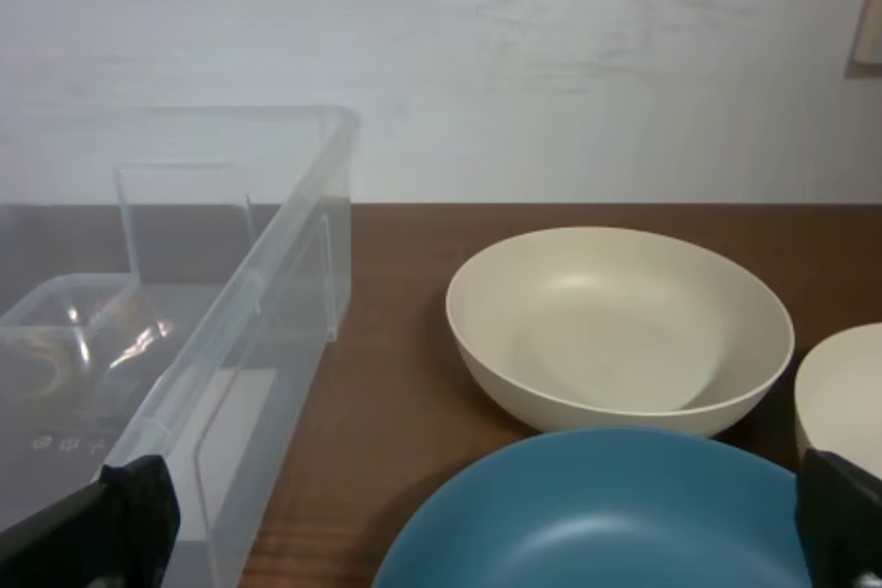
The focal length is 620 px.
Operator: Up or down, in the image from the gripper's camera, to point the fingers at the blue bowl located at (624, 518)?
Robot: down
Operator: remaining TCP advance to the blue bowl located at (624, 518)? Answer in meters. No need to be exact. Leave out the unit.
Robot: 0.13
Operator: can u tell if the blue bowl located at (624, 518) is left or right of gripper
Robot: right
